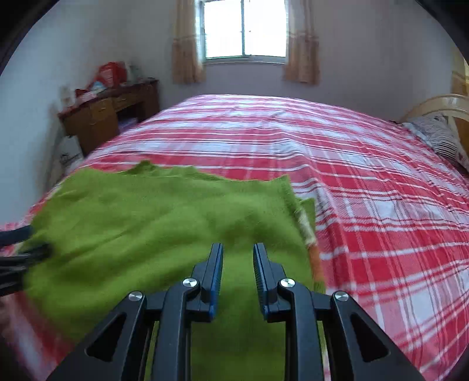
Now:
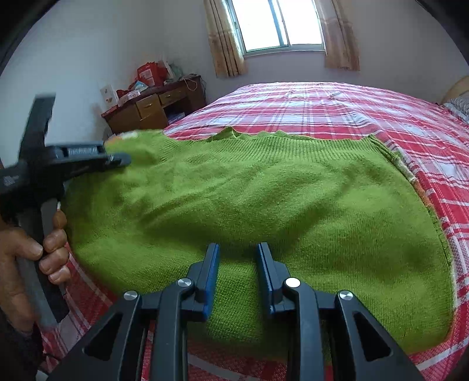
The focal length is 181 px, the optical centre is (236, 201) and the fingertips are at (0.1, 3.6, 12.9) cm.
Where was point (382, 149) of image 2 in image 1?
[288, 197]
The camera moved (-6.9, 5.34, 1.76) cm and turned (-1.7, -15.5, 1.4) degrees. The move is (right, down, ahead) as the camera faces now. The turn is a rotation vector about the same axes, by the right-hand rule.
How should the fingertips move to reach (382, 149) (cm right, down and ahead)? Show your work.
Match in image 1: (288, 197)
Lens distortion: too large to triangulate
Estimated depth ≈ 16.6 cm
Right of the camera ≈ 18.6 cm
Down from the camera ≈ -6.7 cm
Offset = (right, down, depth) − fingertips = (18.6, -6.7, 16.6) − (0.1, 3.6, 12.9) = (18.5, -10.3, 3.7) cm
Would closing now pinch that exact spot? no
